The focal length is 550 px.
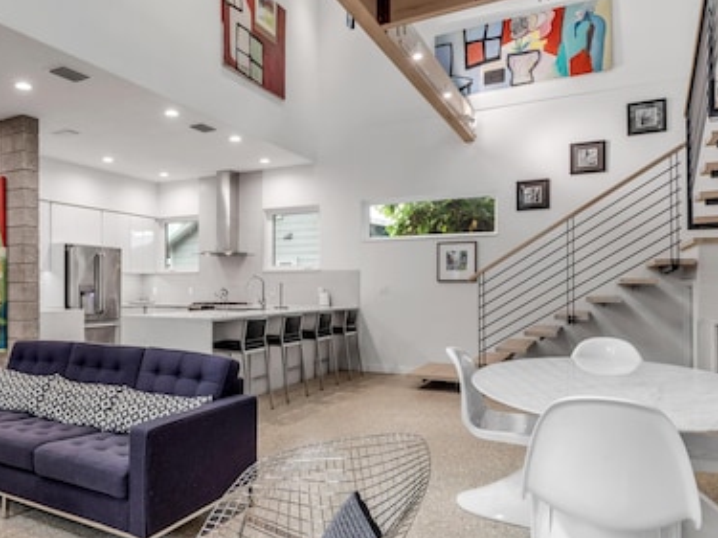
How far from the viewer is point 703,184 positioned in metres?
5.39

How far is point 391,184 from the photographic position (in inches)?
302

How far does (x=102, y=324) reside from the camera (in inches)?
262

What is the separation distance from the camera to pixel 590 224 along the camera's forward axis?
22.4 feet

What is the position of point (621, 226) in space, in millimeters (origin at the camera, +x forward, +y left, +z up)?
(6733, -2792, 436)

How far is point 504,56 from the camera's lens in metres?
7.33

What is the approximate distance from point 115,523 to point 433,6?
346 centimetres

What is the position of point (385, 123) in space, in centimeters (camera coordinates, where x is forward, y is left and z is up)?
(774, -29, 194)

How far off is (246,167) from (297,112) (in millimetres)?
1169

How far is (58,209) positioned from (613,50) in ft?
22.7

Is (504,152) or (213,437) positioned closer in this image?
(213,437)

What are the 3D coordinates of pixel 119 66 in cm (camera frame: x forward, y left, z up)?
(444, 201, 169)

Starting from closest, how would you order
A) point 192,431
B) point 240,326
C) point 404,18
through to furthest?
point 192,431, point 404,18, point 240,326

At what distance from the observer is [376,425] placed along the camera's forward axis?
4728 millimetres

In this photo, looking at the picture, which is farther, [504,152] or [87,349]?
[504,152]

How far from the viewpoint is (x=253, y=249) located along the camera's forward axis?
825 cm

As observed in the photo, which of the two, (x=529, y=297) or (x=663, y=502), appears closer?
(x=663, y=502)

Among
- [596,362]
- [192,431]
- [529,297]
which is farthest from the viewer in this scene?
[529,297]

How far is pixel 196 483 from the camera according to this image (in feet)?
7.88

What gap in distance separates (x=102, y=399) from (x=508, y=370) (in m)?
2.16

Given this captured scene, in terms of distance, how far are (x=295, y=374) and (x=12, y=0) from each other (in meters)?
4.63

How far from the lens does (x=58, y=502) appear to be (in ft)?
7.54

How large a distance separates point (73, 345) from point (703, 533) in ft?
11.1
